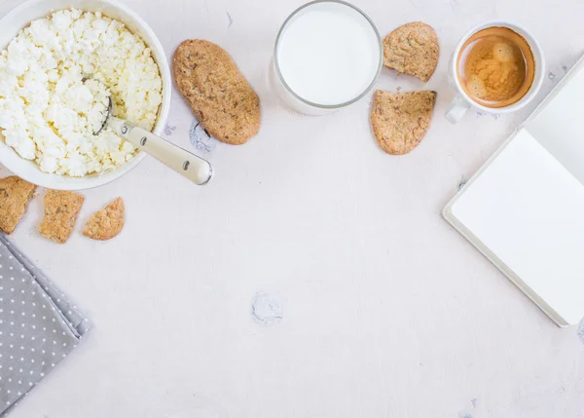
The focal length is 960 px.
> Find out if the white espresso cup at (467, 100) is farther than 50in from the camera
no
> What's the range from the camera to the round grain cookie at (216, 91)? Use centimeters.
Estimated at 71.7cm.
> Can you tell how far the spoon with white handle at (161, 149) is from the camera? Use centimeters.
I'd say 62.2cm.
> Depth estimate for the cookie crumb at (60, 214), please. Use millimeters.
About 714mm.
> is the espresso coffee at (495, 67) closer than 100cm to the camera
yes
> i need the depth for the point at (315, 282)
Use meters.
0.736m, roughly.
